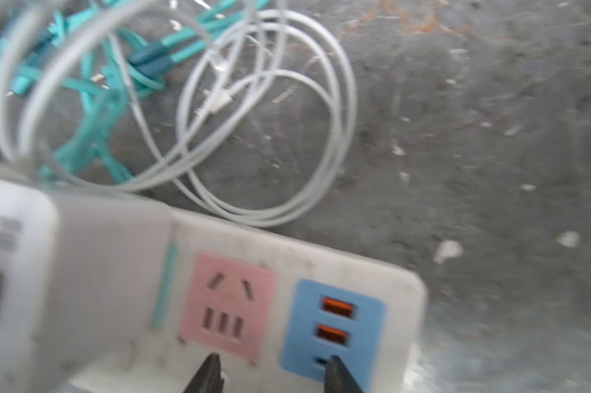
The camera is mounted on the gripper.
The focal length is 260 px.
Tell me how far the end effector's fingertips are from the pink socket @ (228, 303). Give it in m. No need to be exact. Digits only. 0.03
